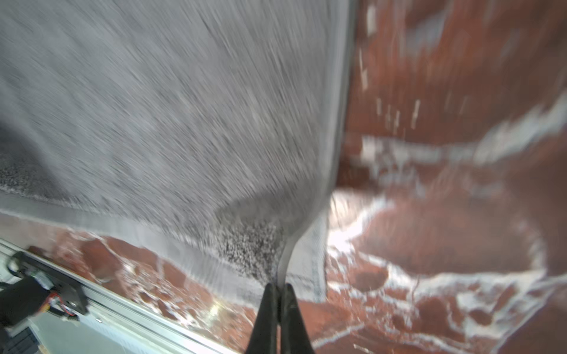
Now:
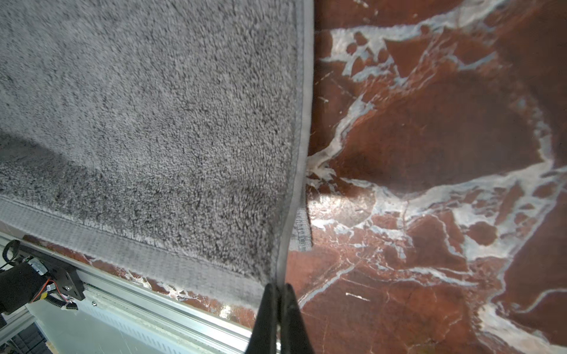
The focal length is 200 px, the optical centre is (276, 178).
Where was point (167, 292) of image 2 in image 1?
[178, 319]
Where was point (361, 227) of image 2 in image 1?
[373, 294]
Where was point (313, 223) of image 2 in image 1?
[329, 284]
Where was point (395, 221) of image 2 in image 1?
[405, 295]
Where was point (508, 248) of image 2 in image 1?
[502, 331]
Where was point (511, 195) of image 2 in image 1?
[509, 290]
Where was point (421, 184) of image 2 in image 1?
[431, 269]
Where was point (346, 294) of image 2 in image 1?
[354, 346]
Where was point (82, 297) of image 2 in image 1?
[86, 312]
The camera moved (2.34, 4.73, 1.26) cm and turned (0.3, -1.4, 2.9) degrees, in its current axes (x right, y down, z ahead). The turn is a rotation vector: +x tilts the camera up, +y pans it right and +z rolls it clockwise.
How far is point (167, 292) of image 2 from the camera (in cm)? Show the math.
Same point in image 1: (178, 319)
Lens distortion: small, but non-square pixels can throw off triangulation
Depth by eye ≈ 25.5 cm
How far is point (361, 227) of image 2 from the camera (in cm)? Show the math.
Same point in image 1: (373, 294)
Lens distortion: small, but non-square pixels can throw off triangulation
Depth by eye ≈ 13.4 cm
